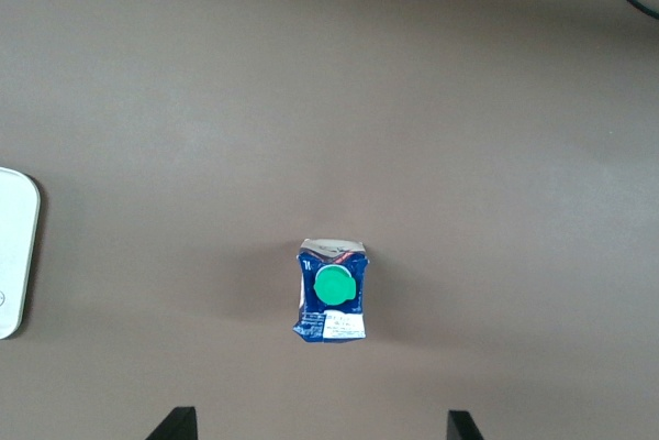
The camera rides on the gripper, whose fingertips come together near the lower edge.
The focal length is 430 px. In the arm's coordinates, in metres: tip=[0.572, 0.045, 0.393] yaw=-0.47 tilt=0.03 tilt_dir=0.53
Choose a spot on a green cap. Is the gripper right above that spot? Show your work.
Green cap: at (335, 285)
Going straight down, the gripper lands at: (335, 315)
Error right in the picture ≈ 0.000 m
Error up in the picture ≈ 0.026 m
Picture right, in the arm's axes = (cos(yaw), sin(yaw)) = (cos(-0.47), sin(-0.47)) = (0.892, -0.453)
Picture up, in the arm's axes = (-sin(yaw), cos(yaw)) = (0.453, 0.892)
Move = error right × picture right + error up × picture up = 0.000 × (0.892, -0.453) + 0.026 × (0.453, 0.892) = (0.012, 0.023) m
New position = tip + move = (0.572, 0.045) + (0.012, 0.023) = (0.584, 0.068) m
Length of the move = √(0.012² + 0.023²) = 0.026 m
Lined up (within 0.02 m)? 0.026 ≥ 0.02, so no
